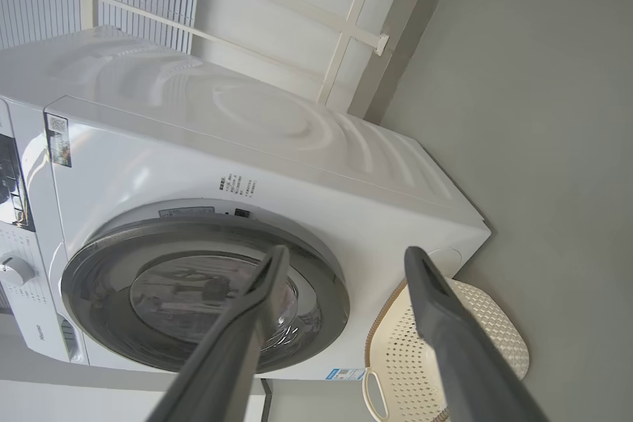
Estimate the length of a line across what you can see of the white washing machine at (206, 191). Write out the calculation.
Physical span ~ 64.0 cm
Opposite edges: (143, 370), (247, 77)
Span in pixels = sqrt((247 - 143)**2 + (370 - 77)**2) = 311 px
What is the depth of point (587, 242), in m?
0.391
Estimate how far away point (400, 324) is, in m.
0.608
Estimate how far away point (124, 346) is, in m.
0.522
